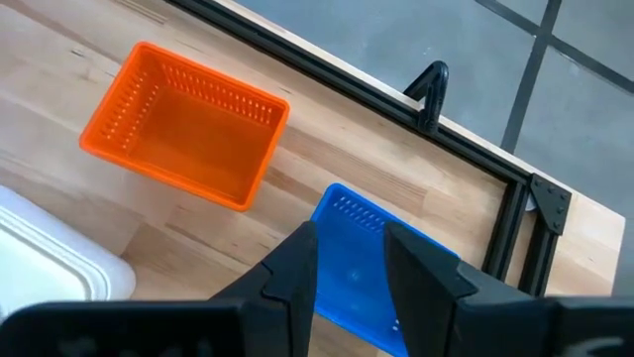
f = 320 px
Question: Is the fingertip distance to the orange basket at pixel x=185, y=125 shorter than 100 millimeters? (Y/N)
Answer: N

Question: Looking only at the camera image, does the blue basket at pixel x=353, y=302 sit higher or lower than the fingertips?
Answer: lower

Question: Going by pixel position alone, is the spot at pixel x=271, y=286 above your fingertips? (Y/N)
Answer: N

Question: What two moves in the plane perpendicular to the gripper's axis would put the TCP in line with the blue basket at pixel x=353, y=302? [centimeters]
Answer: 2 centimeters right, then 20 centimeters down

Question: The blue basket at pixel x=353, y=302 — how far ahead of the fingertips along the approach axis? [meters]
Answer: 0.19 meters

